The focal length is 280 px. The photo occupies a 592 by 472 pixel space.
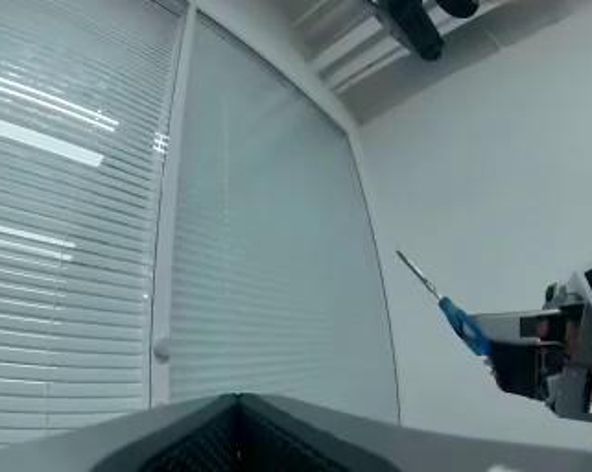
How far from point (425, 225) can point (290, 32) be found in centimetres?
142.7

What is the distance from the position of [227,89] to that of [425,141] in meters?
1.241

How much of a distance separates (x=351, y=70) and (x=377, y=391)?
1761mm

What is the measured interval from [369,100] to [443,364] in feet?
5.769

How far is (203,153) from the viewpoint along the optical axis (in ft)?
2.155

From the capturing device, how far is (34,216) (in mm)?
308

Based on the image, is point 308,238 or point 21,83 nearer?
point 21,83

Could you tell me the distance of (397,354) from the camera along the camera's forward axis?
1.281 m

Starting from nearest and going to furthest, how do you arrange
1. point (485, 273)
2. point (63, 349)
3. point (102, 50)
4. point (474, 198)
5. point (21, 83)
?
1. point (63, 349)
2. point (21, 83)
3. point (102, 50)
4. point (485, 273)
5. point (474, 198)

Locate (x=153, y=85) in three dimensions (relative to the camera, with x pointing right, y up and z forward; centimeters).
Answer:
(-33.7, 38.6, 59.7)

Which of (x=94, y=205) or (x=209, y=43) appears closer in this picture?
(x=94, y=205)

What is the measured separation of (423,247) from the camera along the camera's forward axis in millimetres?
1406

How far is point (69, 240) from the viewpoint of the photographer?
0.344 meters

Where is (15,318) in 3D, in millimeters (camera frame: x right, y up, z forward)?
(-371, -104, 247)

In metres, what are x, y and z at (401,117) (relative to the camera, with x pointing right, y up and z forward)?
(0.694, 0.773, 1.757)

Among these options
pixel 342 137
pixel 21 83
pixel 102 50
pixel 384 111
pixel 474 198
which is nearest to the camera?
pixel 21 83

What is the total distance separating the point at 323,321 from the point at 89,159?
0.738m

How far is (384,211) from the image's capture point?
5.303ft

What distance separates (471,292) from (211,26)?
1557 mm

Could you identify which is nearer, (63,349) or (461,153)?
(63,349)

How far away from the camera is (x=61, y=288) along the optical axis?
314mm

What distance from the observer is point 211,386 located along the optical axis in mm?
460

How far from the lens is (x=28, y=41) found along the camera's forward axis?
0.353 metres
